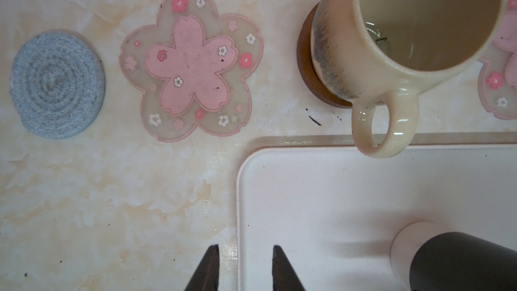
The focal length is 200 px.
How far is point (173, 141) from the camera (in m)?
0.218
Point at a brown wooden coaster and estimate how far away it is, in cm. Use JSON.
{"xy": [306, 70], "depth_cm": 20.0}
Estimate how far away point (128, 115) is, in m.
0.221
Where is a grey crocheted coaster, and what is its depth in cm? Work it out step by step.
Position in the image: (55, 85)
Opposite edges: (36, 35), (79, 132)
Apparent size = sqrt((79 - 36)^2 + (132 - 35)^2) = 106 px
Actual size: about 10.9 cm
Distance = focal length * actual size / apparent size = 200 * 10.9 / 106 = 20.6 cm
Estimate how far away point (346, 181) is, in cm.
20.9
